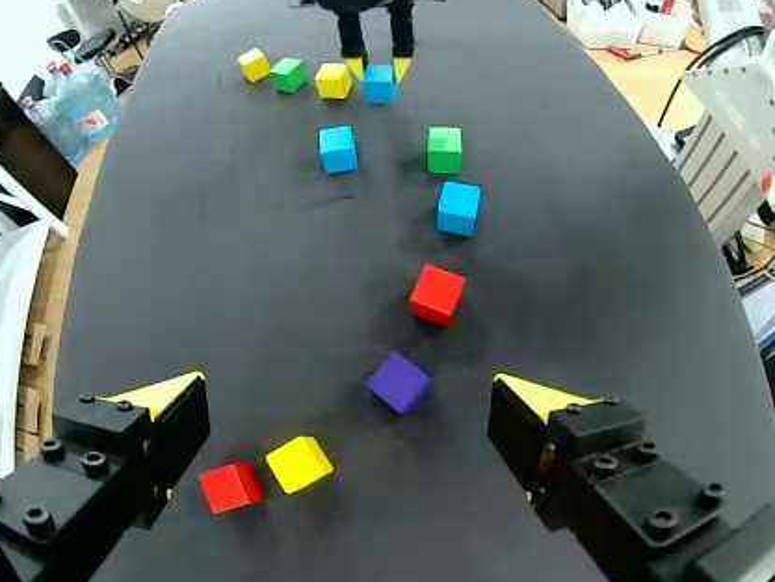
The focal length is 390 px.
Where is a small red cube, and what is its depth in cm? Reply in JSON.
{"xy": [437, 289], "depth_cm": 26.4}
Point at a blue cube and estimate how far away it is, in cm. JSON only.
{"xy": [459, 201], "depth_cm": 29.7}
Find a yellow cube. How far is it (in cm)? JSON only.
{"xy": [298, 462], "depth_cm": 21.9}
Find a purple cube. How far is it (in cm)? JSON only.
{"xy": [396, 382], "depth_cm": 23.6}
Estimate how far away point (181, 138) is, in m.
0.452
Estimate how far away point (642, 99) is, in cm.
132.8
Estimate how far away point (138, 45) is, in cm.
229.3
